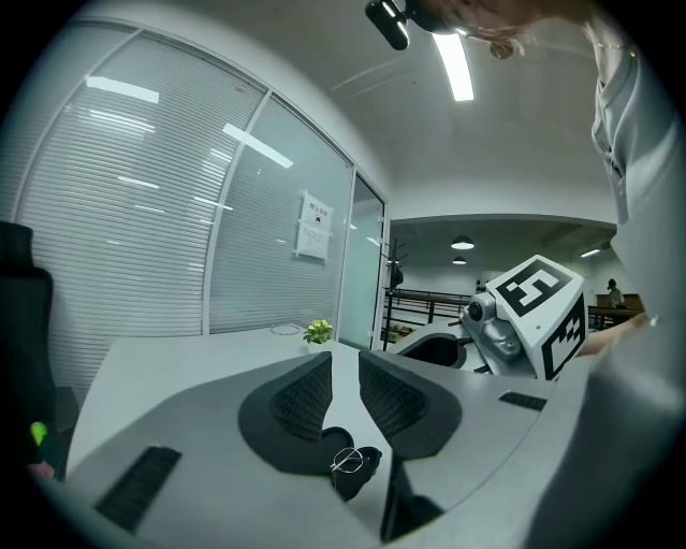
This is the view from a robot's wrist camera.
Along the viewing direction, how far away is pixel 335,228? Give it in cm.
~137.4 cm
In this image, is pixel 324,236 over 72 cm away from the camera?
yes
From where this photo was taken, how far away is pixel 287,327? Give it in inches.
~38.0 in
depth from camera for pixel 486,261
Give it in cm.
~283.2 cm
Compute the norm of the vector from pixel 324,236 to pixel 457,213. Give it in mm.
~1858 mm
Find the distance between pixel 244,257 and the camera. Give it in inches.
~31.3 in
